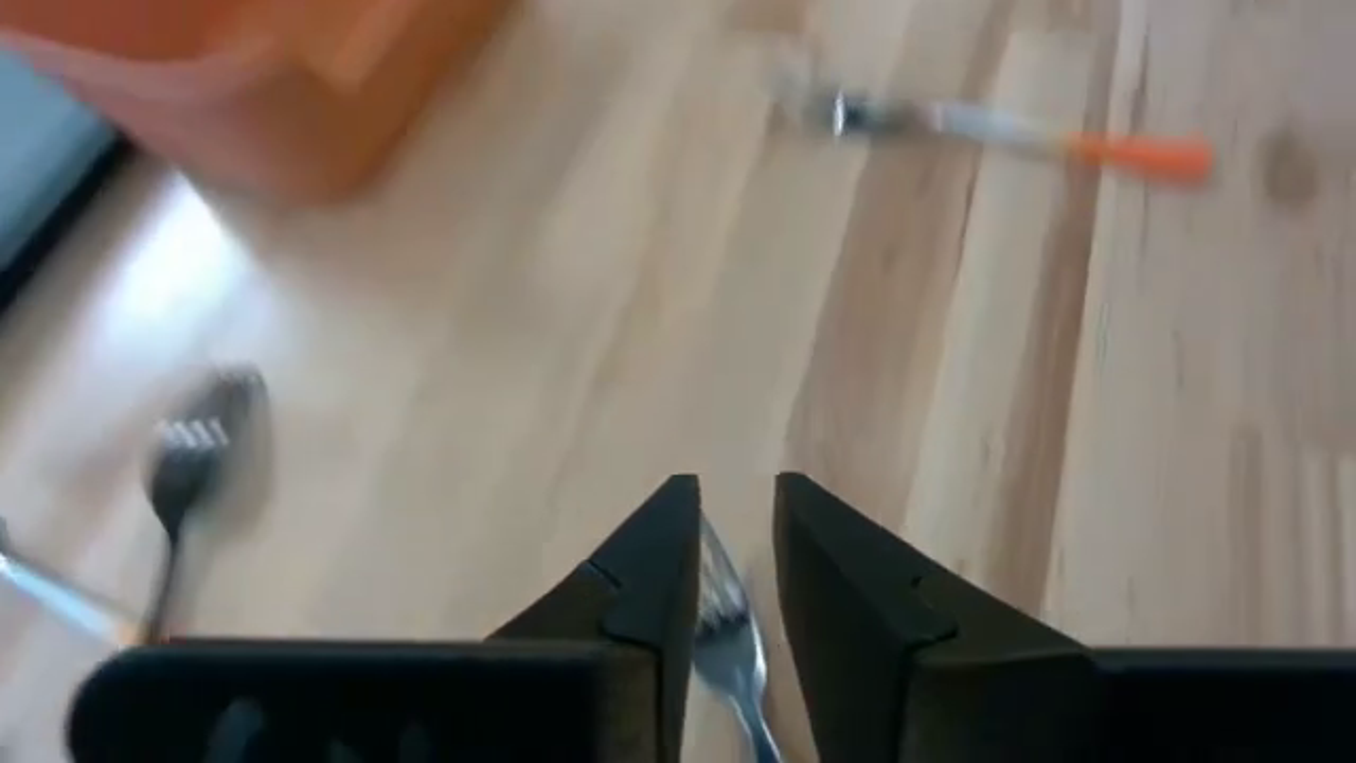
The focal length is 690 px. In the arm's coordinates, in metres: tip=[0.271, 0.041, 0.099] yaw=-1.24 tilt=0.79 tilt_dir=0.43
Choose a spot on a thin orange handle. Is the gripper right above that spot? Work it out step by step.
Thin orange handle: at (1174, 160)
Where the gripper would land: (754, 602)
Offset right in the picture: about 0.167 m
Offset up in the picture: about 0.159 m
Picture right, in the arm's axes = (cos(yaw), sin(yaw)) = (cos(-1.24), sin(-1.24)) = (0.325, -0.946)
Picture up, in the arm's axes = (-sin(yaw), cos(yaw)) = (0.946, 0.325)
Move = offset right * picture right + offset up * picture up = 0.167 * (0.325, -0.946) + 0.159 * (0.946, 0.325) = (0.205, -0.106) m
New position = tip + move = (0.271, 0.041) + (0.205, -0.106) = (0.476, -0.065) m
Length of the move = sqrt(0.205^2 + (-0.106)^2) = 0.231 m
Lined up (within 0.02 m)? 0.231 >= 0.02, so no
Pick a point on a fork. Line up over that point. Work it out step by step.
Fork: at (727, 643)
Where the gripper would land: (754, 602)
Offset right in the picture: about -0.008 m
Offset up in the picture: about -0.012 m
Picture right, in the arm's axes = (cos(yaw), sin(yaw)) = (cos(-1.24), sin(-1.24)) = (0.325, -0.946)
Picture up, in the arm's axes = (-sin(yaw), cos(yaw)) = (0.946, 0.325)
Move = offset right * picture right + offset up * picture up = -0.008 * (0.325, -0.946) + (-0.012) * (0.946, 0.325) = (-0.014, 0.004) m
New position = tip + move = (0.271, 0.041) + (-0.014, 0.004) = (0.257, 0.045) m
Length of the move = sqrt((-0.014)^2 + 0.004^2) = 0.015 m
Already lined up (within 0.02 m)? 0.015 < 0.02, so yes
